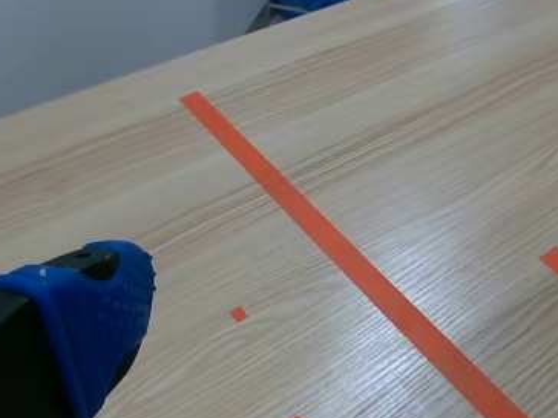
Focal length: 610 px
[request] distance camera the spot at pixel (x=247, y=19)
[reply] 1882 mm
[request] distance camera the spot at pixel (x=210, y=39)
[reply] 1679 mm
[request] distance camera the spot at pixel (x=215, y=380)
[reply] 348 mm
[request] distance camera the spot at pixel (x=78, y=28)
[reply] 1165 mm
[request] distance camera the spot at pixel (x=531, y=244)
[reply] 405 mm
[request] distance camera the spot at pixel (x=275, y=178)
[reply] 469 mm
